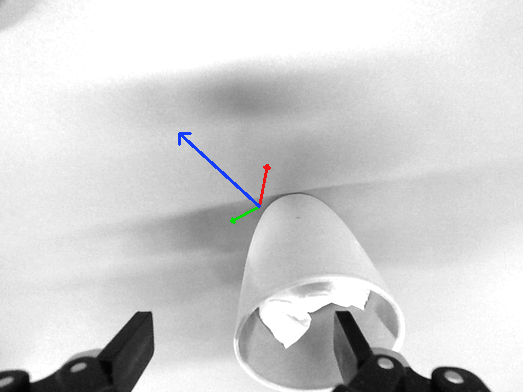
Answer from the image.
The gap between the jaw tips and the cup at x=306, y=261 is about 52 millimeters.
